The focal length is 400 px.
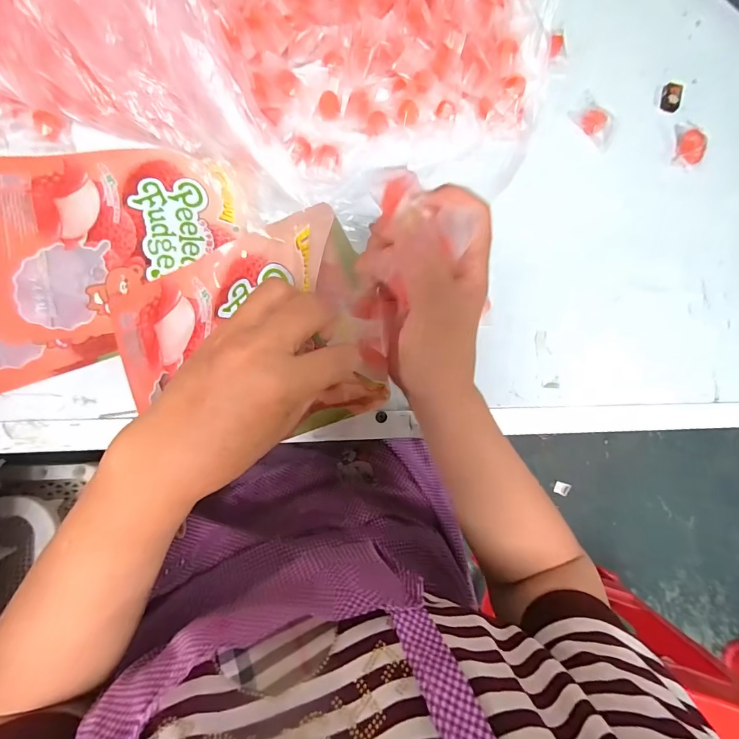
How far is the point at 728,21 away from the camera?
449 millimetres

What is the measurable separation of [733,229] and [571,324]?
0.210 m

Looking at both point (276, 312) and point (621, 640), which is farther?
point (621, 640)

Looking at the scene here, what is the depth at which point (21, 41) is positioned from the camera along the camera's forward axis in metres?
0.299

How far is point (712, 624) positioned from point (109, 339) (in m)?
1.535

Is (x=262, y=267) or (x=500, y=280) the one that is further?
(x=500, y=280)

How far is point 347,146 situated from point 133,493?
33.6cm

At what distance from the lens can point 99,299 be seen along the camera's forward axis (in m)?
0.338

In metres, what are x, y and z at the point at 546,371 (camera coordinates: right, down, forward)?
(0.170, 0.002, 0.387)

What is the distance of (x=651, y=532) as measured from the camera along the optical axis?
1081mm

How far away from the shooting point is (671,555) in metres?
1.090

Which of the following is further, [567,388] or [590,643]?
[567,388]

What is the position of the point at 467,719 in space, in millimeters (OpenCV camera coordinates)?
(46, 165, 190)

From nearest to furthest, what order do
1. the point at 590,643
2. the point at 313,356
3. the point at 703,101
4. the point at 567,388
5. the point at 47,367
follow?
the point at 313,356 < the point at 590,643 < the point at 47,367 < the point at 567,388 < the point at 703,101

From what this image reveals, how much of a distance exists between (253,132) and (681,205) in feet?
1.377

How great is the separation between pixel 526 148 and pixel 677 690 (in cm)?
43.4

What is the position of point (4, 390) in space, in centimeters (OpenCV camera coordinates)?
(-29.4, 1.7, 32.5)

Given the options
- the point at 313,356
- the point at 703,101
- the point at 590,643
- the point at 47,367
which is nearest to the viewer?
the point at 313,356

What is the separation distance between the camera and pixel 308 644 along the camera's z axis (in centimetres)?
22.8

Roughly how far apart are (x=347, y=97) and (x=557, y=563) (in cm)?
43.4

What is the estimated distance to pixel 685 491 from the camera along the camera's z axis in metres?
1.087

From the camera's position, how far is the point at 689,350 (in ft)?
1.336

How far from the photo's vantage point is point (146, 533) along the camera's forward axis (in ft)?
0.711
